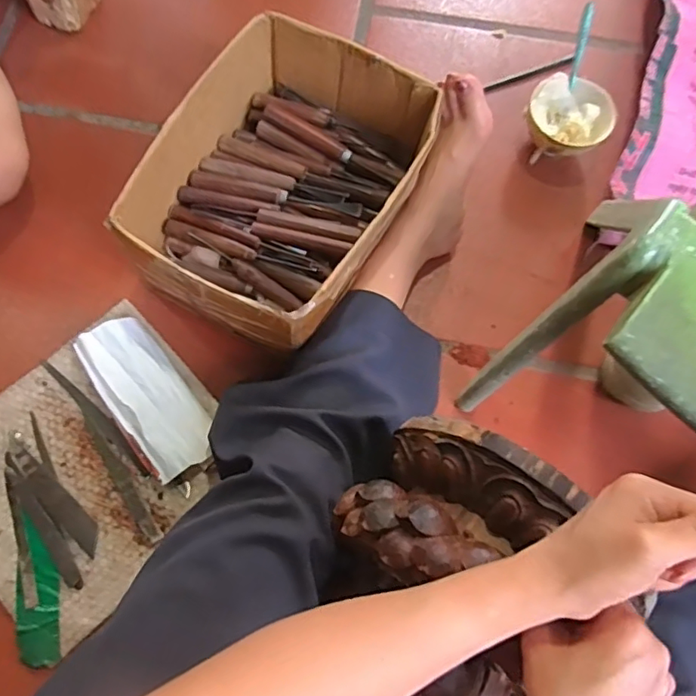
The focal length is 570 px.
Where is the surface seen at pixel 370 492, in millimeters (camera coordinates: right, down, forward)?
(15, 115, 447)

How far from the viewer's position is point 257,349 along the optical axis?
2.120 feet

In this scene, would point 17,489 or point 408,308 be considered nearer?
point 17,489

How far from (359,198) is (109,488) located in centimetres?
43.8

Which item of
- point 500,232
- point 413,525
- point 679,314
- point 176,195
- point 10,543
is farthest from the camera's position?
point 500,232

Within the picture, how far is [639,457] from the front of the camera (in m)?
0.671

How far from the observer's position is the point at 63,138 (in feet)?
2.387

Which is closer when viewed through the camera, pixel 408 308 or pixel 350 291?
pixel 350 291

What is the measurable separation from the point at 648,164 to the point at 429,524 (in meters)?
0.635

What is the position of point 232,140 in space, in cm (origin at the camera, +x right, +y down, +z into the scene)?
(-14.2, -24.8, 67.8)

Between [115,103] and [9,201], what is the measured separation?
0.657 feet

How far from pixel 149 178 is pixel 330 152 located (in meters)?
0.224

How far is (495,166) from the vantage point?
2.563 ft

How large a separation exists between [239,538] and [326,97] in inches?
21.06

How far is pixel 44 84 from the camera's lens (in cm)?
77.2

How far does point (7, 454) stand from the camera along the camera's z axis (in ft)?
1.936

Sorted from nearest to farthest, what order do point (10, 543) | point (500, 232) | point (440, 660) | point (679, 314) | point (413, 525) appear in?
point (440, 660) < point (413, 525) < point (679, 314) < point (10, 543) < point (500, 232)

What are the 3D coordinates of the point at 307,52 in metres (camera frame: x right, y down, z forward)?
(-0.050, -0.339, 0.663)

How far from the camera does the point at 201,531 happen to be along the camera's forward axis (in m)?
0.456

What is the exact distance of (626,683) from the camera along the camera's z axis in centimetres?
31.6

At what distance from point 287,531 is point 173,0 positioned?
77.9 cm

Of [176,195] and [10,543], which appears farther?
[176,195]

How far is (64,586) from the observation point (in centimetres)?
55.3
